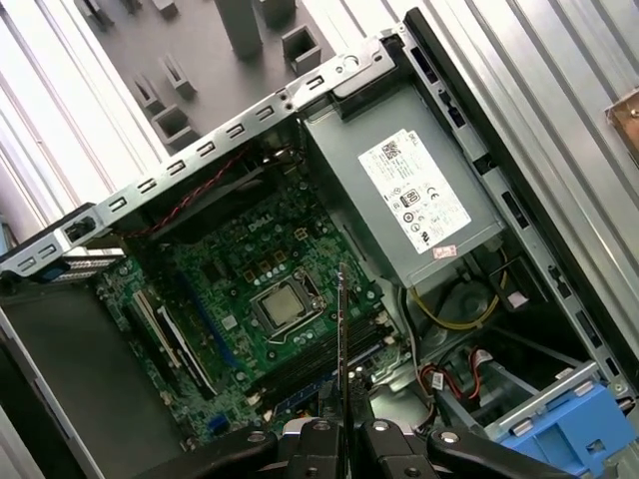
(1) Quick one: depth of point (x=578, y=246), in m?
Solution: about 0.426 m
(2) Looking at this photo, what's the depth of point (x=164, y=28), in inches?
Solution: about 16.3 in
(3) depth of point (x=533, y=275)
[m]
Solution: about 0.262 m
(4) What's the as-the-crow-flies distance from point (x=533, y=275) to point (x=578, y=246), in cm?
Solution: about 21.6 cm
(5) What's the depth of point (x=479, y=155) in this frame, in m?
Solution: about 0.256 m
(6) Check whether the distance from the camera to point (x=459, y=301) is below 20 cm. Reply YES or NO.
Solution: NO
